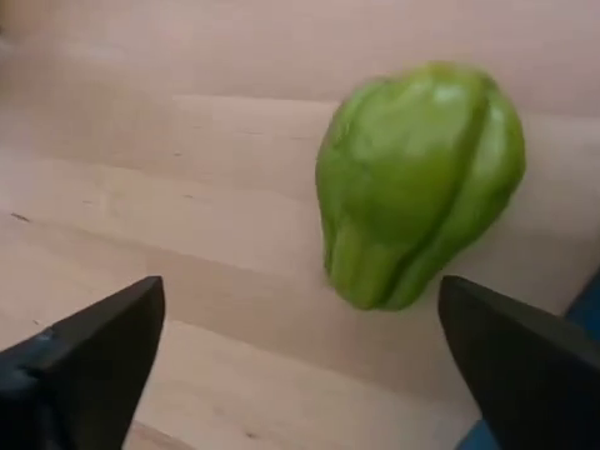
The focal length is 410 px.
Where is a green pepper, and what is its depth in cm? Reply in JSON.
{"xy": [423, 181], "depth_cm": 13.7}
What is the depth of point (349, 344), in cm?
22.7
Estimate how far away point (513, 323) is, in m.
0.08
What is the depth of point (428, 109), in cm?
13.3
